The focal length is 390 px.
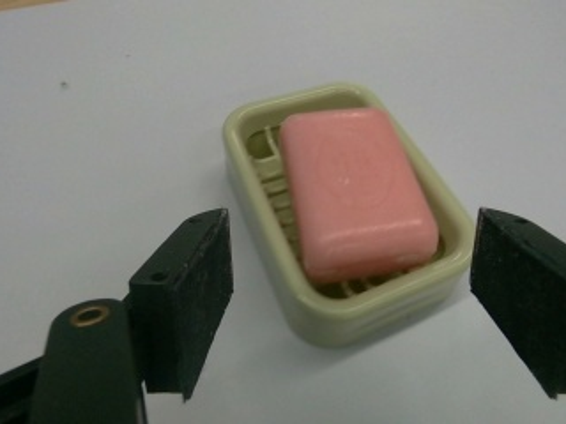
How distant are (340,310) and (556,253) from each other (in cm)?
8.0

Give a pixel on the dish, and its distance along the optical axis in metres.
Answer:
[335,318], 0.140 metres

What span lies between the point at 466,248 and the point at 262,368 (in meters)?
0.10

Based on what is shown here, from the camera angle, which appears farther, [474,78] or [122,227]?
[474,78]

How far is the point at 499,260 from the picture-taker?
0.09 m

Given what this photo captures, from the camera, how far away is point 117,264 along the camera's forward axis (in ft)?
0.61

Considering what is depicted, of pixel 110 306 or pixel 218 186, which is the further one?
pixel 218 186

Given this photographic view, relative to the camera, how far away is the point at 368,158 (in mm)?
162

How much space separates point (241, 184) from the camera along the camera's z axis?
0.590 feet

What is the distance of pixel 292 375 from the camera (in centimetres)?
15.7

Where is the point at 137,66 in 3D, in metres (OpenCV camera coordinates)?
(-0.099, -0.100, 0.269)

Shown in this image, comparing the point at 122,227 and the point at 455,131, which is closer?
the point at 122,227

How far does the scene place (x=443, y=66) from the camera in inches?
10.59

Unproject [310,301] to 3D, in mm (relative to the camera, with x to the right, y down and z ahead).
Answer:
(10, 33, 141)

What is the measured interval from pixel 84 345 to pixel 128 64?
252 mm

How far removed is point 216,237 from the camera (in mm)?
90

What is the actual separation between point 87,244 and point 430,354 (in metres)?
0.17

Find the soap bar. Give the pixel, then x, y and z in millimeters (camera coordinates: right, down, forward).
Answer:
(354, 189), at (29, -9, 152)

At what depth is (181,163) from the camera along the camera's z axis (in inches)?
8.67
